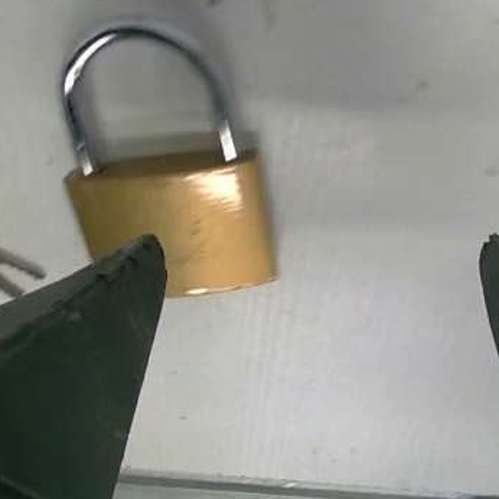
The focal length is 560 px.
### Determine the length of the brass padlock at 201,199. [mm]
Roughly 97 mm.

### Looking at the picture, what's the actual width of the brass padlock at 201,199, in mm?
It's about 61 mm across.

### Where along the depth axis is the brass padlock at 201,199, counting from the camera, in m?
The brass padlock at 201,199 sits about 0.191 m away.

